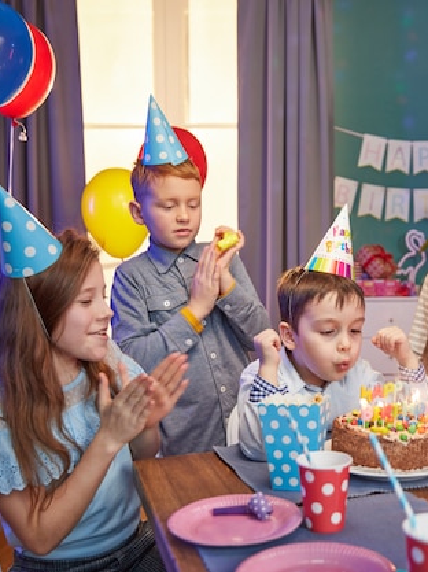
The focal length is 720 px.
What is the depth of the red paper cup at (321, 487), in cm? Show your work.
Endpoints: (324, 450), (324, 534)
Actual span ≈ 12.8 cm
Span in pixels = 534 - 450 = 84 px
Depth = focal length * actual span / span in pixels = 720 * 12.8 / 84 = 109.7 cm
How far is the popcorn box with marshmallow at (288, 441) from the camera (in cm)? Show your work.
Endpoints: (292, 394), (292, 492)
Actual span ≈ 17.8 cm
Span in pixels = 492 - 394 = 98 px
Depth = focal length * actual span / span in pixels = 720 * 17.8 / 98 = 130.8 cm
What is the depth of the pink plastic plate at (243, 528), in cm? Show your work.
Endpoints: (167, 523), (303, 518)
Actual span ≈ 21.7 cm
Span in pixels = sqrt((303 - 167)^2 + (523 - 518)^2) = 136 px
Depth = focal length * actual span / span in pixels = 720 * 21.7 / 136 = 114.9 cm
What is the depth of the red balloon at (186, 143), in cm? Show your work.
Endpoints: (141, 145), (207, 171)
Actual span ≈ 30.0 cm
Span in pixels = sqrt((207 - 141)^2 + (171 - 145)^2) = 71 px
Depth = focal length * actual span / span in pixels = 720 * 30.0 / 71 = 304.2 cm
